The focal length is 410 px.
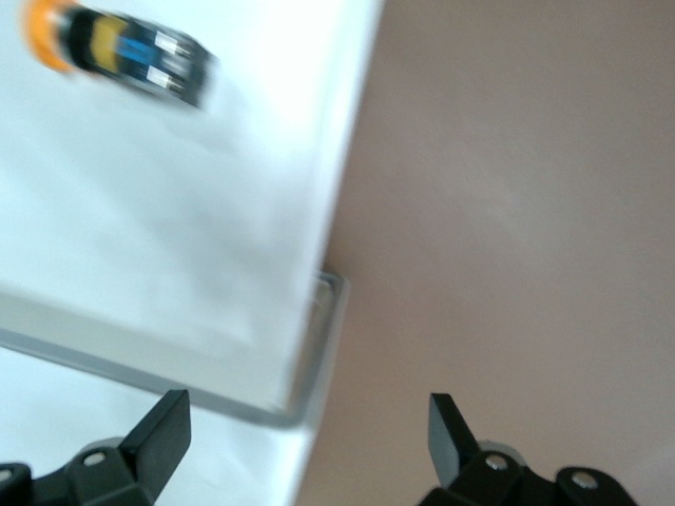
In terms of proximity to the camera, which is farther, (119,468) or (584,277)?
(584,277)

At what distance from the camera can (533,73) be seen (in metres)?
0.39

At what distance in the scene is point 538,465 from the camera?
0.47 m

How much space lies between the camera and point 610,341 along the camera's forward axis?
43.2cm

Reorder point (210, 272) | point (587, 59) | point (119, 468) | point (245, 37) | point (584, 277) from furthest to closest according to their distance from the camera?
point (584, 277) → point (587, 59) → point (210, 272) → point (245, 37) → point (119, 468)

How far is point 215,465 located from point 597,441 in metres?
0.43

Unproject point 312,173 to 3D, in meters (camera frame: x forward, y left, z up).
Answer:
(0.224, 0.015, 0.045)

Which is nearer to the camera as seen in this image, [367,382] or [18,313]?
[18,313]

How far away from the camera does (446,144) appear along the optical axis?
0.41 meters

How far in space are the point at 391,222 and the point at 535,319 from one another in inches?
7.34

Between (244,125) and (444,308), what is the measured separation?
306 mm

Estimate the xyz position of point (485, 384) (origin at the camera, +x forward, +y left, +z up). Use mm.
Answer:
(456, -163, -145)

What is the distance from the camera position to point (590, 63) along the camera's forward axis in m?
0.39

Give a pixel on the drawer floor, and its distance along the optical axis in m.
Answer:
(212, 211), 0.233 m

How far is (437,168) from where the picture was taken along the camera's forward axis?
1.376 ft

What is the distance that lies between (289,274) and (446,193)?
24.5cm

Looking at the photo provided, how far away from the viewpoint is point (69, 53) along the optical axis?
7.62 inches

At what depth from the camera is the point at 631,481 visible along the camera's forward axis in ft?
1.50

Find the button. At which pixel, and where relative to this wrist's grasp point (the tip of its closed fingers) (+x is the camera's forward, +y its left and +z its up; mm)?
(117,47), offset (22, 91, 155)
